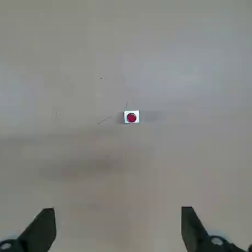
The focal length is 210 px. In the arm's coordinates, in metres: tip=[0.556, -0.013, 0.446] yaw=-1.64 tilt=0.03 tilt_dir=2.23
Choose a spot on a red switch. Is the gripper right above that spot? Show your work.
Red switch: at (131, 117)
Where the gripper would land: (133, 131)
Error right in the image ≈ -0.004 m
Error up in the image ≈ 0.043 m
Image right, in the arm's axes = (cos(yaw), sin(yaw)) = (cos(-1.64), sin(-1.64)) = (-0.069, -0.998)
Image up, in the arm's axes = (-sin(yaw), cos(yaw)) = (0.998, -0.069)
Move = error right × image right + error up × image up = -0.004 × (-0.069, -0.998) + 0.043 × (0.998, -0.069) = (0.043, 0.001) m
Target = tip + move = (0.556, -0.013) + (0.043, 0.001) = (0.599, -0.012) m
Length of the move = √(0.043² + 0.001²) = 0.043 m
Lined up (within 0.02 m)? 0.043 ≥ 0.02, so no
